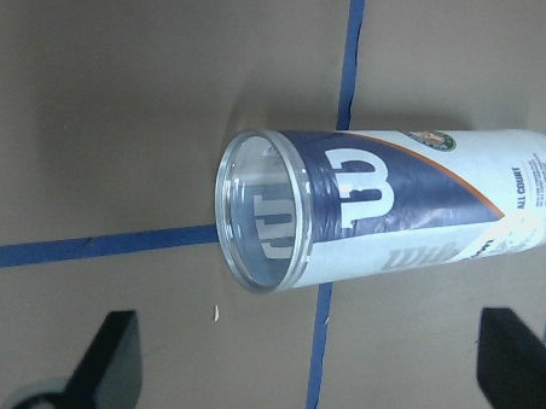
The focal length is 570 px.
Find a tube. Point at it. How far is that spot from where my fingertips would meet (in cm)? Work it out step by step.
Where the fingertips would meet: at (307, 323), depth ≈ 15.9 cm
Tube: at (390, 205), depth ≈ 24.8 cm
Forward = object depth − fingertip depth = 24.8 − 15.9 = 8.9 cm
Right of the fingertips ≈ 4.3 cm
Down from the fingertips ≈ -3.0 cm
Total distance = √(forward² + right² + down²) = √(8.9² + 4.3² + (-3.0)²) = 10.3 cm
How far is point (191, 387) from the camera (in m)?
0.307
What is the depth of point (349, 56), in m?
0.308
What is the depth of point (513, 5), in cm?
36.2
